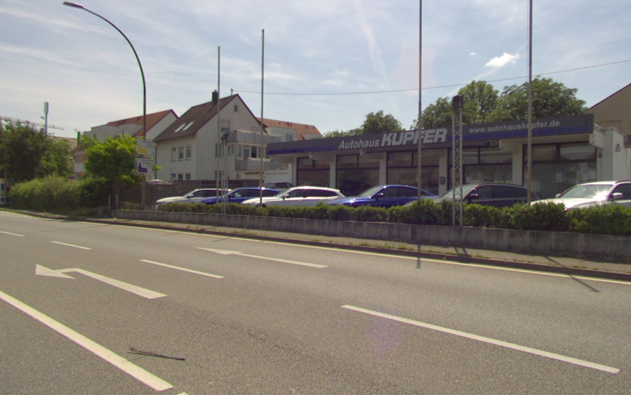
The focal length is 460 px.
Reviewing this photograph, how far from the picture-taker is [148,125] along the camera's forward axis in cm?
6835

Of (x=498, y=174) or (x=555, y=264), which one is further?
(x=498, y=174)

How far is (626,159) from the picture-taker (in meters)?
20.8

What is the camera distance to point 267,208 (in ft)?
52.9

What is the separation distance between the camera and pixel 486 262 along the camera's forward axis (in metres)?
8.54

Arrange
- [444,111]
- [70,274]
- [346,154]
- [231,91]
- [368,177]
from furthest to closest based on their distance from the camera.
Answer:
[231,91]
[444,111]
[368,177]
[346,154]
[70,274]

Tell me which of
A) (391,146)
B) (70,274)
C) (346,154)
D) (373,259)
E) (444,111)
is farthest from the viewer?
(444,111)

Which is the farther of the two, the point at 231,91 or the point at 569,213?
the point at 231,91

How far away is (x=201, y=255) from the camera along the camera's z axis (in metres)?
10.9

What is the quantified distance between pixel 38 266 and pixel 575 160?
20.3 m

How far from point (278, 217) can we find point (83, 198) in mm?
16549

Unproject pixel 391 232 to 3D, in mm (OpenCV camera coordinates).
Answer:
(1998, 879, 11983)

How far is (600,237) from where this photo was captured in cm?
832

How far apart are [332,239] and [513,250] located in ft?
16.3

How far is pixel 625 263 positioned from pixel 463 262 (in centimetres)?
278

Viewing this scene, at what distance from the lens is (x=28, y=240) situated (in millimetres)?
15109

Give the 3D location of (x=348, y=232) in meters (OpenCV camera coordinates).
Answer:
(0.97, 0.97, 13.09)

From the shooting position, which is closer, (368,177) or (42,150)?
(368,177)

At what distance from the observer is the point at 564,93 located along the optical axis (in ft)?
136

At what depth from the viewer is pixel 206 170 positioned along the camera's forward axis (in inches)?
1919

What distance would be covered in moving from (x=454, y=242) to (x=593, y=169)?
16.5 metres

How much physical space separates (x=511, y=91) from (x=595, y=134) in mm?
30242

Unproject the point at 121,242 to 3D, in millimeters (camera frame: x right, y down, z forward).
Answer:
(-5730, 1278, 14085)
